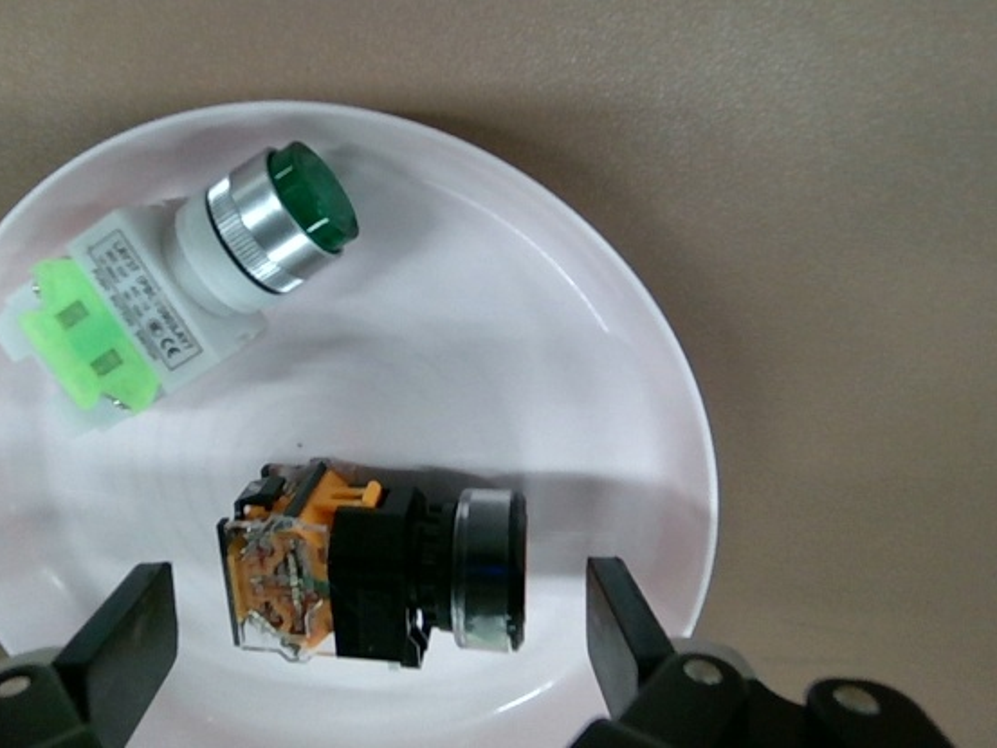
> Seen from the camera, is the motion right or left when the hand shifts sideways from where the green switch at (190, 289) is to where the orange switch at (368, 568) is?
Right.
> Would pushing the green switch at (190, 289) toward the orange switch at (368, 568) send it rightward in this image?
Yes.
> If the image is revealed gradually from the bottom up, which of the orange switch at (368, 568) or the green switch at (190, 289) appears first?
The orange switch.
